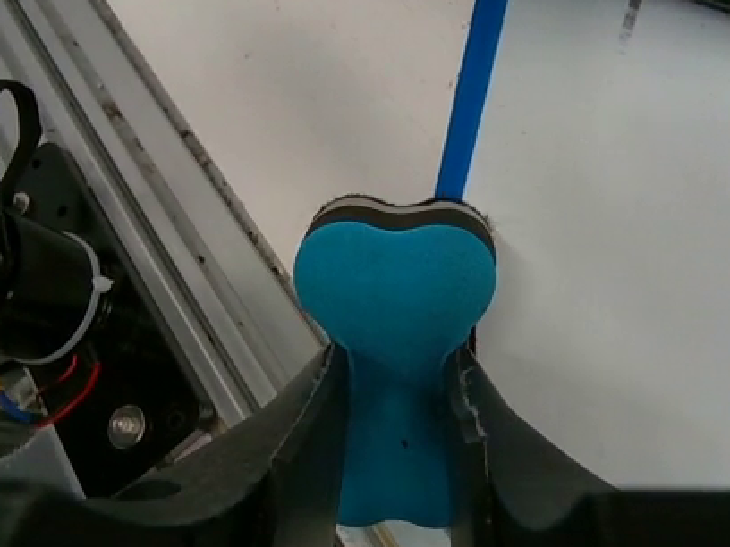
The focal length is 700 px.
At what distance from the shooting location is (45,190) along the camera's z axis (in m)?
0.399

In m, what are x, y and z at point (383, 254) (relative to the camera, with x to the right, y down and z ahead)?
(0.004, -0.004, 0.134)

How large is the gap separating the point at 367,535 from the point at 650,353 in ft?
0.436

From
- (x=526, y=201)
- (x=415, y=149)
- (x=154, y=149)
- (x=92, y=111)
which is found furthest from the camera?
(x=92, y=111)

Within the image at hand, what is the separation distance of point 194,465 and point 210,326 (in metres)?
0.265

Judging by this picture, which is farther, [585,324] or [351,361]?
[585,324]

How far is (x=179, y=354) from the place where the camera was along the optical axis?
1.101 feet

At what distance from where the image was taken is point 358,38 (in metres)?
0.353

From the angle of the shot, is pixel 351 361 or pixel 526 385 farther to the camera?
pixel 526 385

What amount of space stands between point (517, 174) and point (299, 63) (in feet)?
0.442

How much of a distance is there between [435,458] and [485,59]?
0.082 m

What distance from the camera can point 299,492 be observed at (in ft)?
0.280

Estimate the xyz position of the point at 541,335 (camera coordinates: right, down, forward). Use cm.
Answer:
(7.0, 2.4, 27.2)

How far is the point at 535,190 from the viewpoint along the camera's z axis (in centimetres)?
29.2

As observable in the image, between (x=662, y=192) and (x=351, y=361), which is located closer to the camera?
(x=351, y=361)

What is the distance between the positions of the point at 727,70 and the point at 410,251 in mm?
213

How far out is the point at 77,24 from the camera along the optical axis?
45.5cm

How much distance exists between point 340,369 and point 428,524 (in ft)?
0.160

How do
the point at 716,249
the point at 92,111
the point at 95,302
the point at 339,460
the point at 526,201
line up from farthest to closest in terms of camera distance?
the point at 92,111
the point at 95,302
the point at 526,201
the point at 716,249
the point at 339,460

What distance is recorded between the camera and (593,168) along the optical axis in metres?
0.285

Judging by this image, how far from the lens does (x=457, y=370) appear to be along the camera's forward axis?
0.427ft

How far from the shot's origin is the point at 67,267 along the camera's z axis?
0.328 meters

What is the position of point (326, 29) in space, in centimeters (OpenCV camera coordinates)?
(-1.9, -12.5, 36.3)
